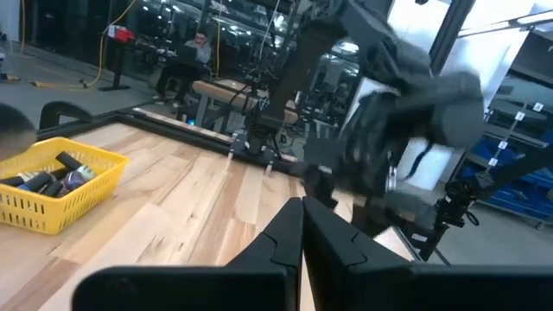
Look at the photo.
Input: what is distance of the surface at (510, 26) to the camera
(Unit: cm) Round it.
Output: Around 301 cm.
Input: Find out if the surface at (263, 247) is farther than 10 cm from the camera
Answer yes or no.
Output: No.
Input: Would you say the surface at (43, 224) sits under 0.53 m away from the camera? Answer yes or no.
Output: Yes.
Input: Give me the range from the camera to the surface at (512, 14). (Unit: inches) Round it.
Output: Around 120 in.
